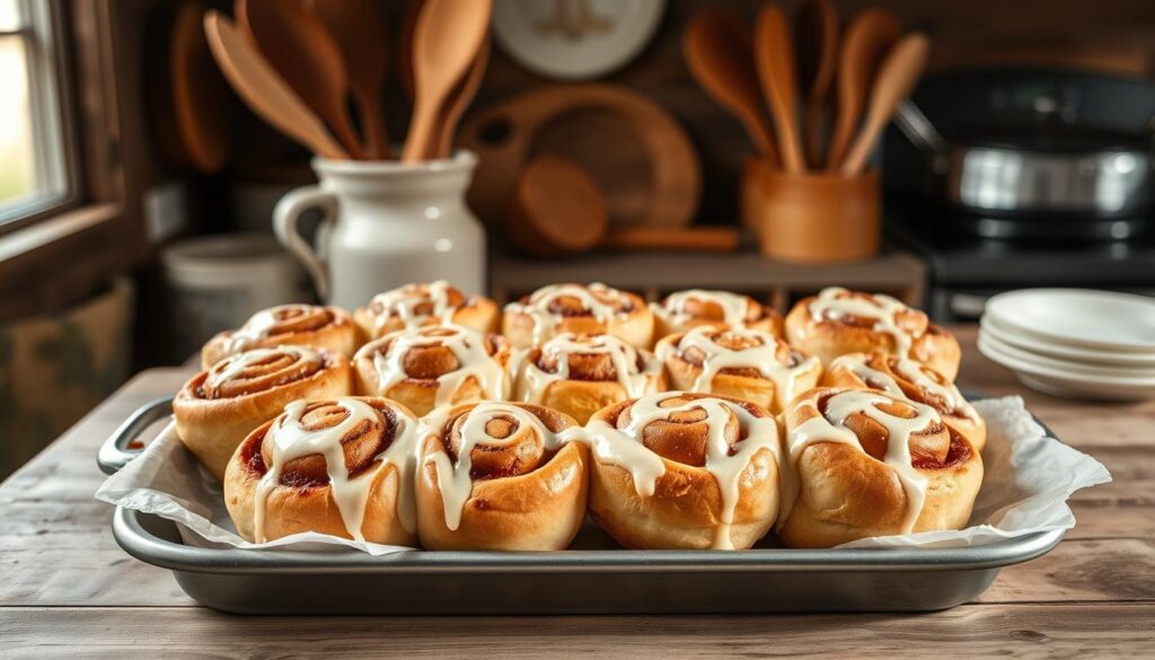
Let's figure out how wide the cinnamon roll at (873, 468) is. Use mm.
86 millimeters.
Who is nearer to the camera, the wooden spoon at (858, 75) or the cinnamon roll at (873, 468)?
The cinnamon roll.
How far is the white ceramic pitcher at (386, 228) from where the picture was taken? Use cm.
107.6 centimeters.
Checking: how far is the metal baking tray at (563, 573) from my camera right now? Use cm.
67.5 centimeters.
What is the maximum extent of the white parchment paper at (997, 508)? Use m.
0.474 meters.
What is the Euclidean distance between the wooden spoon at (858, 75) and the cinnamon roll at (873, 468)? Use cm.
73.5 centimeters.
